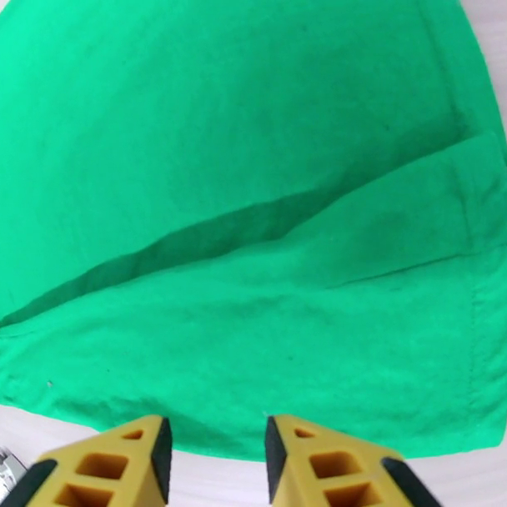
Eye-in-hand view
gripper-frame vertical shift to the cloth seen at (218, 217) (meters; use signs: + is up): 0.033
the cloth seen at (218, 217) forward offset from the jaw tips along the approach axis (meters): 0.079
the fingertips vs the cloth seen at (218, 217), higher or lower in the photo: lower
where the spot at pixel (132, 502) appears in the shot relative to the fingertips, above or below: below
